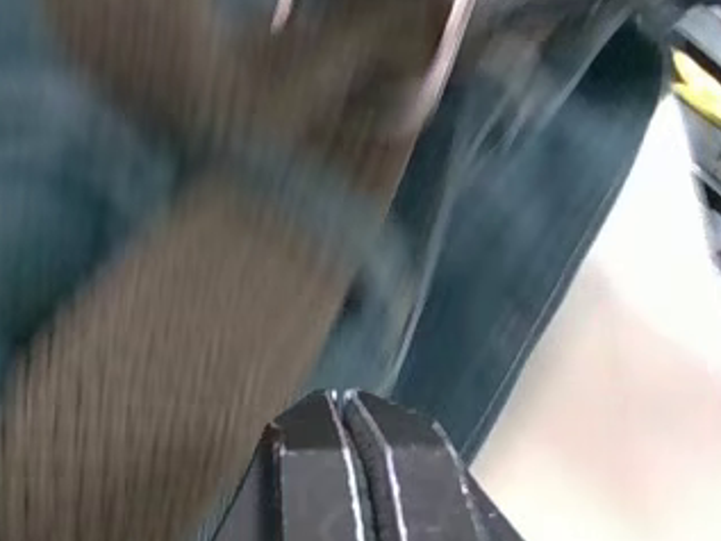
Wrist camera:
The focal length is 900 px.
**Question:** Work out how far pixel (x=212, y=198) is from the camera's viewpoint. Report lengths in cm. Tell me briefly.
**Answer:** 15cm, roughly.

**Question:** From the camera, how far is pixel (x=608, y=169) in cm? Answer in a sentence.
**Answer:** I'd say 28cm.

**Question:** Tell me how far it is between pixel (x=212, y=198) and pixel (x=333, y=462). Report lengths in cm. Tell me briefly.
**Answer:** Best guess: 8cm.

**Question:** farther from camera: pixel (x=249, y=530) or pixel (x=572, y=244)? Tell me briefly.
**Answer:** Farther: pixel (x=572, y=244)

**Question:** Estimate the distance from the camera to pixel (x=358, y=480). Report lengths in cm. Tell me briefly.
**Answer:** 7cm, roughly.

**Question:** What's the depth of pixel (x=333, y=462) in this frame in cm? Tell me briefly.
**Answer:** 7cm or so.

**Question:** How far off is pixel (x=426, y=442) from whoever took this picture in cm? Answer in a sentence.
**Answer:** Pixel (x=426, y=442) sits about 8cm away.

